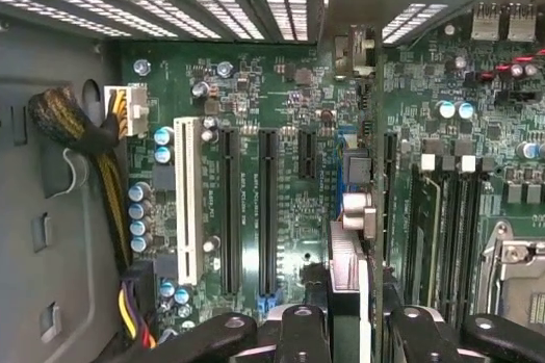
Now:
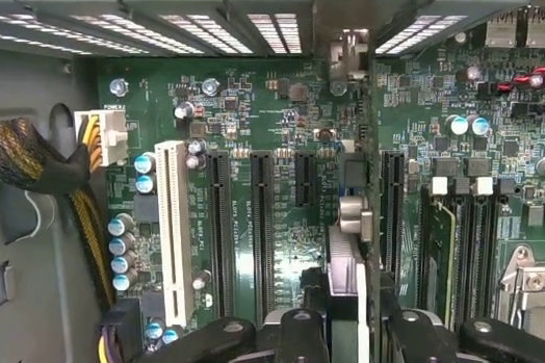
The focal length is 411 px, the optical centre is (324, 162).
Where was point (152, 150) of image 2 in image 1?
[170, 124]
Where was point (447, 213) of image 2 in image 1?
[434, 186]
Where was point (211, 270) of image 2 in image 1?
[220, 236]
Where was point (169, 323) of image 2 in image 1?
[181, 282]
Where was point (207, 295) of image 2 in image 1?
[215, 259]
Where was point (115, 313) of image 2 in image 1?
[133, 271]
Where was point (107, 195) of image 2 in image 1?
[128, 164]
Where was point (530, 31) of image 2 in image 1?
[512, 26]
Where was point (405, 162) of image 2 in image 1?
[398, 142]
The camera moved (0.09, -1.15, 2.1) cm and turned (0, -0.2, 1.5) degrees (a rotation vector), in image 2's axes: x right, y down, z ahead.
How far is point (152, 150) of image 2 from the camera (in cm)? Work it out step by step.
Match in image 1: (170, 124)
Lens distortion: small
With the camera's turn undone = (170, 124) rotated by (0, 0.2, -1.5) degrees = (171, 128)
Parallax in y = 128 - 150 = -22 px
Pixels from centre = 128 - 162 = -34 px
Depth = (focal length · move down - pixels from centre · move ahead) / parallax = (411 · (-1.15) - (-34) · 2.1) / (-22) = (-472.65 - (-71.4)) / (-22) = -401.25 / (-22) = 18.2 cm
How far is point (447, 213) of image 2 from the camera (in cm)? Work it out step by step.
Match in image 1: (434, 186)
Lens distortion: small
With the camera's turn undone = (434, 186) rotated by (0, 0.2, -1.5) degrees = (436, 183)
Parallax in y = 183 - 213 = -30 px
Pixels from centre = 183 - 162 = 21 px
Depth = (focal length · move down - pixels from centre · move ahead) / parallax = (411 · (-1.15) - 21 · 2.1) / (-30) = (-472.65 - 44.1) / (-30) = -516.75 / (-30) = 17.2 cm
